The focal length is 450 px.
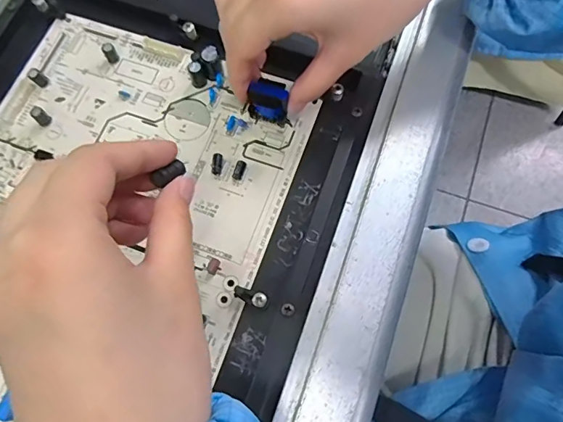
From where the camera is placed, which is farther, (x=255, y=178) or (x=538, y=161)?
(x=538, y=161)

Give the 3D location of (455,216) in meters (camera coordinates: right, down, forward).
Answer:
(0.390, 0.012, 1.000)

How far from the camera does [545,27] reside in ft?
0.792

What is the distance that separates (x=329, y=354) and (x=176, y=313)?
0.120 m

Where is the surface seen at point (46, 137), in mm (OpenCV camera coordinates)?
(-149, -47, 284)

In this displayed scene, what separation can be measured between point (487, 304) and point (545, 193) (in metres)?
0.780

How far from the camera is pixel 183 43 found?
30.7cm

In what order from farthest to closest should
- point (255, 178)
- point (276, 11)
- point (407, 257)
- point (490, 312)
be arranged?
point (490, 312)
point (255, 178)
point (407, 257)
point (276, 11)

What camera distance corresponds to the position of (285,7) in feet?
0.699

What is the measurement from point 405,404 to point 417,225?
192mm

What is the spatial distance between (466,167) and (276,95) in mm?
895

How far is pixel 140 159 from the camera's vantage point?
0.544ft

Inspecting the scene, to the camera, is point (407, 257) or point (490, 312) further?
point (490, 312)

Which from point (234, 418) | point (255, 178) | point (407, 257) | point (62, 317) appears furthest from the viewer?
point (255, 178)

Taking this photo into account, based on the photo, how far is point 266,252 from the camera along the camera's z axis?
10.27 inches

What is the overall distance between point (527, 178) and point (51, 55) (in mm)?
1047

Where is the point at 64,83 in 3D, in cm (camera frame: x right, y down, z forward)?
(-14.4, -8.5, 29.7)

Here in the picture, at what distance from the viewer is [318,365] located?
0.232 metres

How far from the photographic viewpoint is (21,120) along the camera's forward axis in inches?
11.30

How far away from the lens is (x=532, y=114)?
1068 mm

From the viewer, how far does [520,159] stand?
1.064 m

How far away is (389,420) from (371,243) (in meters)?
0.199

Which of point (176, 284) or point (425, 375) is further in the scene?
point (425, 375)
